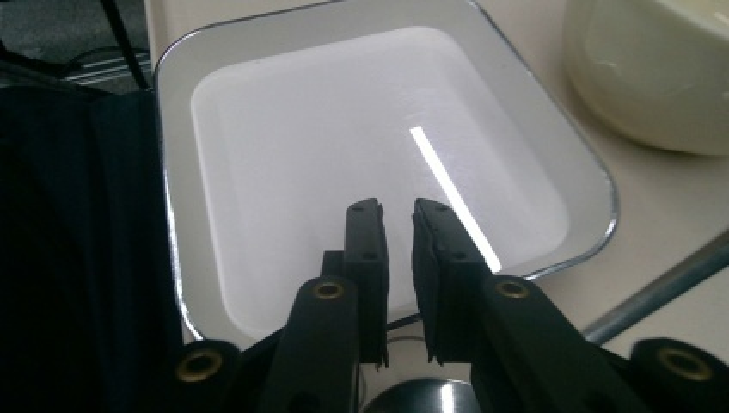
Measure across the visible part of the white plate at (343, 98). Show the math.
Real span ≈ 16.8 cm
Edges: (171, 196), (567, 122)
Span in the image = √((567 - 171)² + (196 - 122)²) = 403 px
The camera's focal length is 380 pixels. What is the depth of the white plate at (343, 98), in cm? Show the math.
Depth = focal length · real span / span in the image = 380 · 16.8 / 403 = 15.8 cm
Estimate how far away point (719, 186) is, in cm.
15.2
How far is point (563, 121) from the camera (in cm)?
16.1
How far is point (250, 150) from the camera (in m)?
0.159
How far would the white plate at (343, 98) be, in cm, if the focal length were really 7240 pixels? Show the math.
Depth = focal length · real span / span in the image = 7240 · 16.8 / 403 = 301.8 cm
